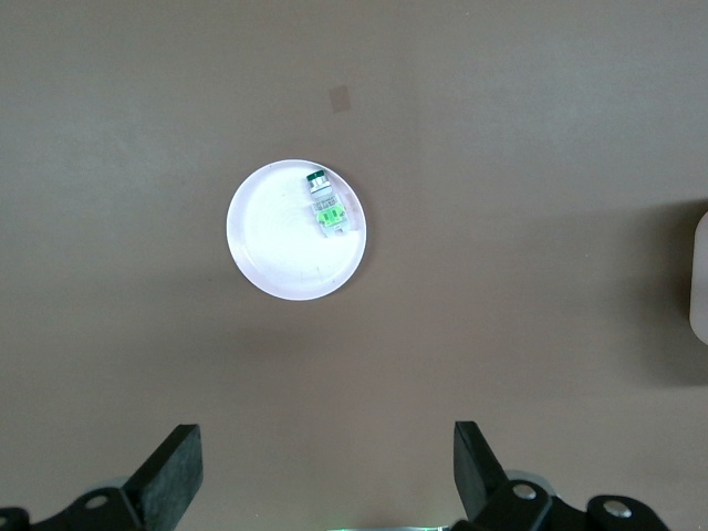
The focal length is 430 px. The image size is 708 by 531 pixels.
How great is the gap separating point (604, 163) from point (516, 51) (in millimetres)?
178

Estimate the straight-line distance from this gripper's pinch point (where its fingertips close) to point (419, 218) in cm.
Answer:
43.2

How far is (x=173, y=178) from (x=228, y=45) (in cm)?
18.5

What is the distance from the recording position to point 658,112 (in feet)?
1.71

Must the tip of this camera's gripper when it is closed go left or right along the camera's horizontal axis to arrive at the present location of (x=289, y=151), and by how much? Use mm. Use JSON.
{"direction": "left", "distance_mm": 79}

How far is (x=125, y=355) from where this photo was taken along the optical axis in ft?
2.08

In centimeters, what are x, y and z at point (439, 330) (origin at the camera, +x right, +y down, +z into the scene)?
(11.4, 8.3, 59.5)

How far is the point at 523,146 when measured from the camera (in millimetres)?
539

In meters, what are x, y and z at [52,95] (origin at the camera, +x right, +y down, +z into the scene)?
(-0.405, -0.232, 0.564)

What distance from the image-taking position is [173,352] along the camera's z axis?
2.061 ft

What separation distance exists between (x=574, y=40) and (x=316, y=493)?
0.72 meters

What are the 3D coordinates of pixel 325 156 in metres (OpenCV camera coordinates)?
(-0.041, -0.148, 0.557)

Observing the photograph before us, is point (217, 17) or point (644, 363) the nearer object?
point (217, 17)

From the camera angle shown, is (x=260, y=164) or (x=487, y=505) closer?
(x=487, y=505)

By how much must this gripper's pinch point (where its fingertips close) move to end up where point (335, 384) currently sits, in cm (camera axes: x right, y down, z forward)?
(-2.1, 10.3, 45.8)

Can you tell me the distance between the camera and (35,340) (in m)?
0.64

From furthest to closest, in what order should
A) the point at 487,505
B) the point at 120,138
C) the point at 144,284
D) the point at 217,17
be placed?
the point at 144,284
the point at 120,138
the point at 217,17
the point at 487,505

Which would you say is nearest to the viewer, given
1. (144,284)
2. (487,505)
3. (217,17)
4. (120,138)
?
(487,505)

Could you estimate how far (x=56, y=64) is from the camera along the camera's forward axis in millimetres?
556

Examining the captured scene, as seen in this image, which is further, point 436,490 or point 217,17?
point 436,490

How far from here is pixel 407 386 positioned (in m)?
0.62

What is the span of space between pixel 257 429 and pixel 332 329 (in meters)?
0.20

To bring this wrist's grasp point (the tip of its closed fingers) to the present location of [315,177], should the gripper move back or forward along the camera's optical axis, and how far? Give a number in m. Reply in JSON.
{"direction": "forward", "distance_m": 0.376}

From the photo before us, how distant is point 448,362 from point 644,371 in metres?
0.27

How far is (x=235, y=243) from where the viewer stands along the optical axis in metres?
0.58

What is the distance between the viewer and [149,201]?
585 millimetres

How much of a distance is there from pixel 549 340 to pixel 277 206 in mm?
414
